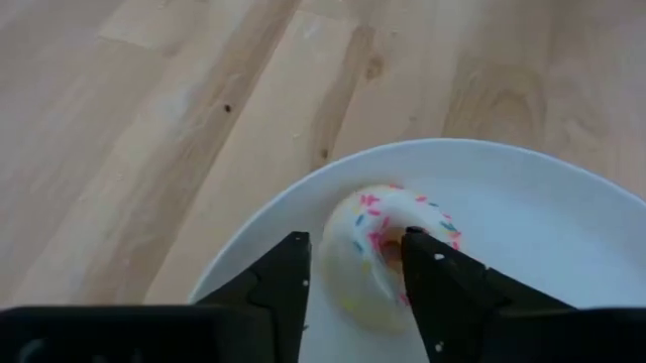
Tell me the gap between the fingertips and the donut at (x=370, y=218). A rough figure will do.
10 mm
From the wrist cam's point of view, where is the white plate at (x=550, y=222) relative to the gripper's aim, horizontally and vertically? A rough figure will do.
65 mm to the right and 6 mm up
